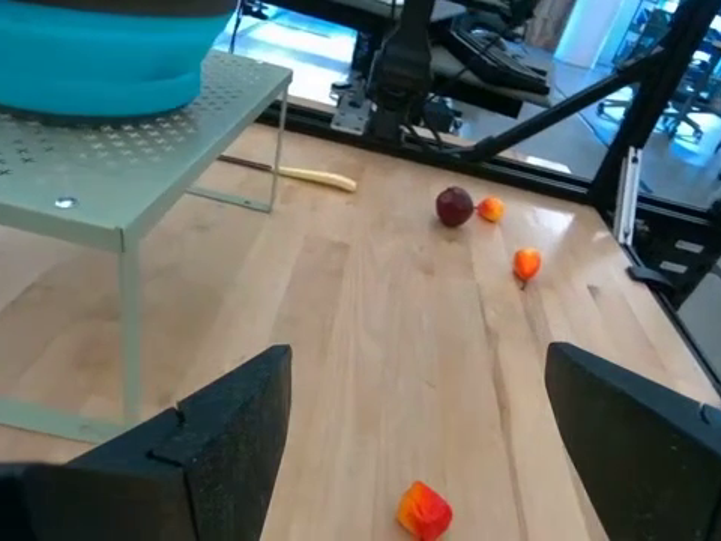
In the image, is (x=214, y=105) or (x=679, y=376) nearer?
(x=214, y=105)

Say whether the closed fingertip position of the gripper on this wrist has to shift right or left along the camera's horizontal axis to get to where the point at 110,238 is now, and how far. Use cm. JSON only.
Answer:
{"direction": "left", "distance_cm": 11.8}

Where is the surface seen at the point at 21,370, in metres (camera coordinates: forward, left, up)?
(0.316, 0.219, -0.065)

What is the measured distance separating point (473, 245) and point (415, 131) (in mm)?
288

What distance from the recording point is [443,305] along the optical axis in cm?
47.3

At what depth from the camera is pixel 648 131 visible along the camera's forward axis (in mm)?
711

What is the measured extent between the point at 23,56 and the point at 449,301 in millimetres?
377

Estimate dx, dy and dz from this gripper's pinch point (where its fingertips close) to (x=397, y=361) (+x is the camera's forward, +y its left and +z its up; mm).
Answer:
(288, -18, -54)

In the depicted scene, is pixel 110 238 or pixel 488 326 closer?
pixel 110 238

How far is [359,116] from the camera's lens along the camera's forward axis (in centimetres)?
80.9

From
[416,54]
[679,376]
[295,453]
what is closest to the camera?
[295,453]

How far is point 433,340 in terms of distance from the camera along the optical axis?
0.43 m

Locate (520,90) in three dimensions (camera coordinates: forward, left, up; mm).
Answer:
(1087, -361, 405)

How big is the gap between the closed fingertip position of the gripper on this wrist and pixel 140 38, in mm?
222

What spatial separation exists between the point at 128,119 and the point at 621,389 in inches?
11.73

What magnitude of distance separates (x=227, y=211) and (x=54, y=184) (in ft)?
1.01

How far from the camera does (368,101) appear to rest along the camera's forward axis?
0.87 meters

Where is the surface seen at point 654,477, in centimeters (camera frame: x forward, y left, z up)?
(7.0, -4.4, -3.1)

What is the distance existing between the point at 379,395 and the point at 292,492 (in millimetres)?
100

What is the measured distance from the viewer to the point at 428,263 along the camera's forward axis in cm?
53.0

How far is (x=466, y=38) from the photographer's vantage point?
1.20 m

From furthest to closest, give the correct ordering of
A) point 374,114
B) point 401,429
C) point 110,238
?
1. point 374,114
2. point 401,429
3. point 110,238

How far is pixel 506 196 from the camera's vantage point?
29.09 inches

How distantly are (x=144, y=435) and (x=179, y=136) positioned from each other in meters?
0.26

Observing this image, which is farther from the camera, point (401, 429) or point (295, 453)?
point (401, 429)

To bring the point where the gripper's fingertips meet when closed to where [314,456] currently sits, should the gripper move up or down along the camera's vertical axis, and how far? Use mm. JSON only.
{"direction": "down", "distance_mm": 99}

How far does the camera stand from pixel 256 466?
0.273 feet
